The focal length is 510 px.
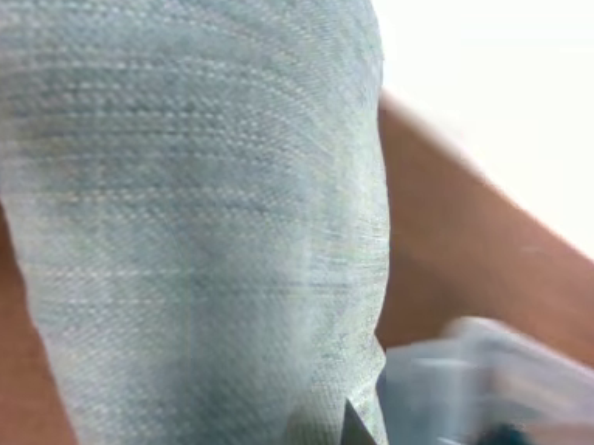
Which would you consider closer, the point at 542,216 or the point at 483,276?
the point at 483,276

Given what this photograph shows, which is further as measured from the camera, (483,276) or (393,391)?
(483,276)

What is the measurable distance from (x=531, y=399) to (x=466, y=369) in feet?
0.455

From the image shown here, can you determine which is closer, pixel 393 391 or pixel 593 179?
pixel 393 391

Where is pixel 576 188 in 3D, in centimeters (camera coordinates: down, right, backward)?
(-3.7, 30.6, -57.3)

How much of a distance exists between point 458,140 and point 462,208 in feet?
0.237

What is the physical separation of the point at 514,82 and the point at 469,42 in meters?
0.062

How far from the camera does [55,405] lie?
0.905ft

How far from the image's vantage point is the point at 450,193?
54.0cm

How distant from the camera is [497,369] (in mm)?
351

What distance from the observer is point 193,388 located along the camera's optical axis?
62mm

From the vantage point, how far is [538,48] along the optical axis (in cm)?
42.9

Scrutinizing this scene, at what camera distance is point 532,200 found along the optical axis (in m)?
0.609

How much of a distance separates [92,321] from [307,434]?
3.5 centimetres

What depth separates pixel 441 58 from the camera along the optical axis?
457 mm

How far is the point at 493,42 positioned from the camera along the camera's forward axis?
433 millimetres

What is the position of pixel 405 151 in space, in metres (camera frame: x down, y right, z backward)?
(-0.071, 0.107, -0.513)
